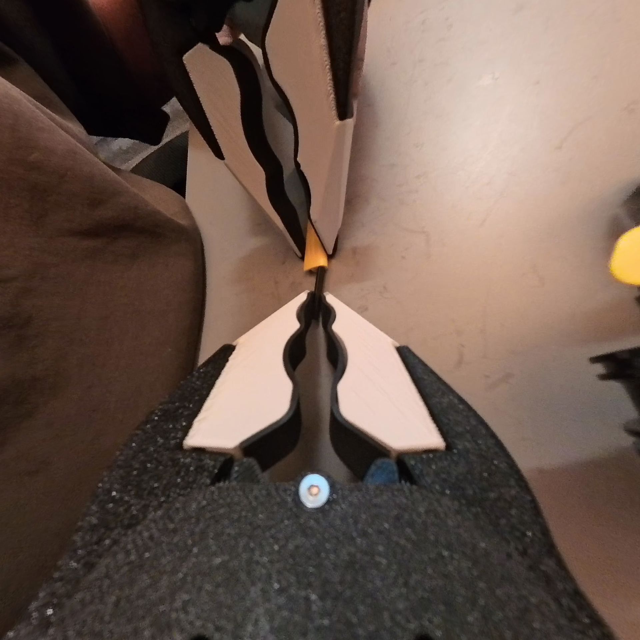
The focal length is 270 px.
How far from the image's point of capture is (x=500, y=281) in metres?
0.121

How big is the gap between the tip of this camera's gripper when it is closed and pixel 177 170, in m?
0.351

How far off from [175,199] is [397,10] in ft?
0.678

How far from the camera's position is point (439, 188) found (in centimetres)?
14.3

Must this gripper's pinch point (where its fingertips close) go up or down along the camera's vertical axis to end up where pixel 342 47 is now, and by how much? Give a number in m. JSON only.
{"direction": "up", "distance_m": 0.084}

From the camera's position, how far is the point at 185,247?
0.193 metres

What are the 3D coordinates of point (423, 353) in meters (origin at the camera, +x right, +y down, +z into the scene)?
(0.050, 0.016, 0.128)

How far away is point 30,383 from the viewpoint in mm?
137

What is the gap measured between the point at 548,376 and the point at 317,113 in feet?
0.464

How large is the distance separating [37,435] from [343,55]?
0.220 meters

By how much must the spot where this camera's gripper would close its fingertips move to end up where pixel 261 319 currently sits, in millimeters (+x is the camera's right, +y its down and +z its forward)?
(-37, 14, 20)

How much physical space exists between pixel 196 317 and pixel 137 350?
0.041m

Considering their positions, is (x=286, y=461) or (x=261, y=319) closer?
(x=286, y=461)

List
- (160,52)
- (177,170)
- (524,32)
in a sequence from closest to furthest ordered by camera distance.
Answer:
(160,52) < (524,32) < (177,170)

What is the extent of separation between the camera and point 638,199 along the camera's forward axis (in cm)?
10.7

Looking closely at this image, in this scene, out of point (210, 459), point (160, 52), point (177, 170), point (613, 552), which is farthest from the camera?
point (177, 170)

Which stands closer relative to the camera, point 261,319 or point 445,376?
point 445,376

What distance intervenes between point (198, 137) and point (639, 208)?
1.003 feet

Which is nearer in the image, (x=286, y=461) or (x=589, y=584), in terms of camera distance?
(x=589, y=584)

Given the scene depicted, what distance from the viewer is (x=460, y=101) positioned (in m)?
0.148

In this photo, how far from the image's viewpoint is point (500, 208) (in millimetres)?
128

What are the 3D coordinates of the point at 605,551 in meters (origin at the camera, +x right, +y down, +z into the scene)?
(0.096, 0.078, 0.090)

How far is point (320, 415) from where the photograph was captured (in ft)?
0.467

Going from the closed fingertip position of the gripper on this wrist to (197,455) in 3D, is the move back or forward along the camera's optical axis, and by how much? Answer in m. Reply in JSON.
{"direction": "back", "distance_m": 0.091}

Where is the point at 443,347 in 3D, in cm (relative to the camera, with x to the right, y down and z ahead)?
(5.8, 1.3, 12.5)

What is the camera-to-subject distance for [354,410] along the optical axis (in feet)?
0.238

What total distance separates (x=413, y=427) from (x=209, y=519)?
0.049m
